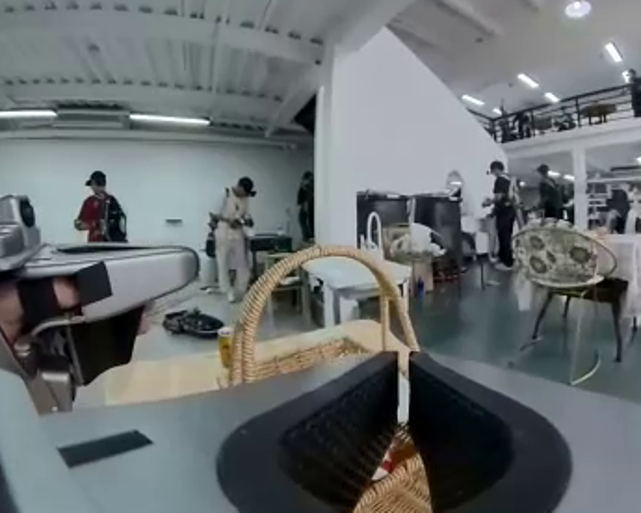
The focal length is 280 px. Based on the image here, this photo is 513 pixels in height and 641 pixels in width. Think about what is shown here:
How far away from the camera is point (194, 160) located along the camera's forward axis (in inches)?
177.80

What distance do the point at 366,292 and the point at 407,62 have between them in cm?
328.5

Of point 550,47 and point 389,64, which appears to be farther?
point 550,47

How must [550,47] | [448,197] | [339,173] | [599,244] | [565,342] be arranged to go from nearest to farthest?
[599,244]
[565,342]
[339,173]
[448,197]
[550,47]

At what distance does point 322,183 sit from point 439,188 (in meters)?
1.909

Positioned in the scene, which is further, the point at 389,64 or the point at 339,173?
the point at 389,64

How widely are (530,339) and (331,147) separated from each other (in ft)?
6.648

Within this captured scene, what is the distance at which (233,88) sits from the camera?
134.39 inches

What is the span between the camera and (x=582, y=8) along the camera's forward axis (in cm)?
223.1

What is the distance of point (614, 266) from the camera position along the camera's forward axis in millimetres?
816

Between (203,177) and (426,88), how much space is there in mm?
3747

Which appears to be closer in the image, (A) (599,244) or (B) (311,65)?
(A) (599,244)

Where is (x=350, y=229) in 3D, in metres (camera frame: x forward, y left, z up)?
(2.336, -0.240, 0.220)

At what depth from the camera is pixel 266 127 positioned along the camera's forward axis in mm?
4468

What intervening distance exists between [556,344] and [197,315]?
124.42 inches

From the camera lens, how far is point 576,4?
2.241 m

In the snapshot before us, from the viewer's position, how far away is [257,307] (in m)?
0.190

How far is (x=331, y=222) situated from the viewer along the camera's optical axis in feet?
7.455

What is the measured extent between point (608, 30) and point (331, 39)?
5.448 m

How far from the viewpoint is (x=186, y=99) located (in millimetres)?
3506

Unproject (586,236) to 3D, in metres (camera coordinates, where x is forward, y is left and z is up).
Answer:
(0.786, -1.031, 0.043)

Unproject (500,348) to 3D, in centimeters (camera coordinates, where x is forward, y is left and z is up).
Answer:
(140.8, -101.5, -58.5)

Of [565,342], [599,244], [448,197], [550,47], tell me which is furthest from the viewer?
[550,47]
